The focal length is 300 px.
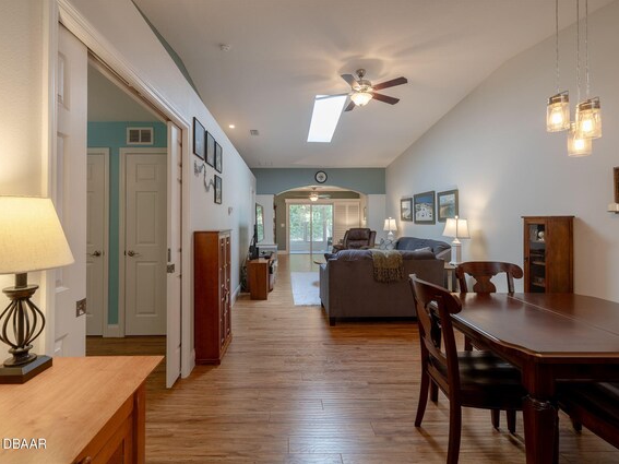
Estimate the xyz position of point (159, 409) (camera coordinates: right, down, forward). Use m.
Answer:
(-1.02, 1.21, 2.04)

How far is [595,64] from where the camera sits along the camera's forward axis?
273cm

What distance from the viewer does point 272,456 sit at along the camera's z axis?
5.46 ft

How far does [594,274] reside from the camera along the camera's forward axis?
279 centimetres

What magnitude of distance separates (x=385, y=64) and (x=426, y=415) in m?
3.39

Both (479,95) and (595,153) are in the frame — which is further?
(479,95)

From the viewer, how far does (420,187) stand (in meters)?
6.58

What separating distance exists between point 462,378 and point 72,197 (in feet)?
6.81

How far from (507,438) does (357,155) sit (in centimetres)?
661

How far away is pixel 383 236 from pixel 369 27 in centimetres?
668

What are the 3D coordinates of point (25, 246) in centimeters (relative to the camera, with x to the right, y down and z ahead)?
(-78, 4, 82)

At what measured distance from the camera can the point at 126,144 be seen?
128 inches

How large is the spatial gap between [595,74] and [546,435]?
315 centimetres

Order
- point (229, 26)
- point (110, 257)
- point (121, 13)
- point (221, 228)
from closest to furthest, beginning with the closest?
point (121, 13)
point (229, 26)
point (110, 257)
point (221, 228)

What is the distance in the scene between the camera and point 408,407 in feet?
6.82

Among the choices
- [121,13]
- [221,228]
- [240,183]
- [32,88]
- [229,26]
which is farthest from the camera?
[240,183]

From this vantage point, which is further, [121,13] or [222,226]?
[222,226]

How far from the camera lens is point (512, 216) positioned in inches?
151

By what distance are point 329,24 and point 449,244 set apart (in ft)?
13.6

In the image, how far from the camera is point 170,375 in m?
2.34

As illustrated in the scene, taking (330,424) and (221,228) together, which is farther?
(221,228)

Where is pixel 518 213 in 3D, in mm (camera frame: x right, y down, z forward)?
(2580, -229, 3738)

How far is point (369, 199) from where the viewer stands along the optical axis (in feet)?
29.5
